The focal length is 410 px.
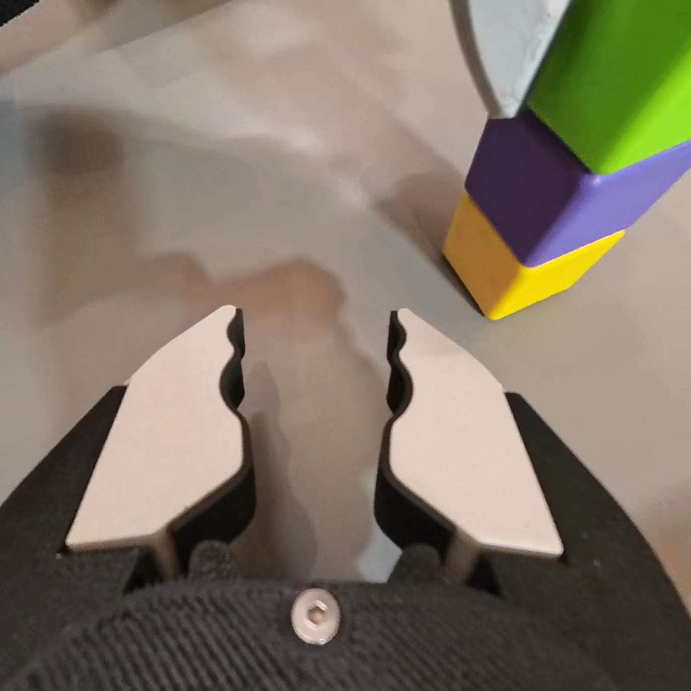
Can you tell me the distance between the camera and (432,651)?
0.049 meters

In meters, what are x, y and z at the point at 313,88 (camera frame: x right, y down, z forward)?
(-0.020, -0.151, 0.234)

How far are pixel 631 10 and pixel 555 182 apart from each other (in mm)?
38

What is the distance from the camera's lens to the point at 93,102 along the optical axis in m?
0.231

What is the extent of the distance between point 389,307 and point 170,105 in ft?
0.595

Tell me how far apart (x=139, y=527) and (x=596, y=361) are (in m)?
0.176

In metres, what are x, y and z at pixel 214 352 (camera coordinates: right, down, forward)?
(-0.034, 0.002, 0.102)

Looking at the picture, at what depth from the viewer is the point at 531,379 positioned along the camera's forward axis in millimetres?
171

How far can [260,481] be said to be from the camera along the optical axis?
15.6cm

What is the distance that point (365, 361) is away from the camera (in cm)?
17.4

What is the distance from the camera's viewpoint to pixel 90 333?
178mm

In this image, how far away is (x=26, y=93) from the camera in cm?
23.4

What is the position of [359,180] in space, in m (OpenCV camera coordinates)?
(0.006, -0.086, 0.209)

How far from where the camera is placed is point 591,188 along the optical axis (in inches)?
4.06

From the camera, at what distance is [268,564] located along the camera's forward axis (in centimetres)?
14.6

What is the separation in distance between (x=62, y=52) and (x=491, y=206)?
0.297m

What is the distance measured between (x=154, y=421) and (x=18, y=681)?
0.143 ft
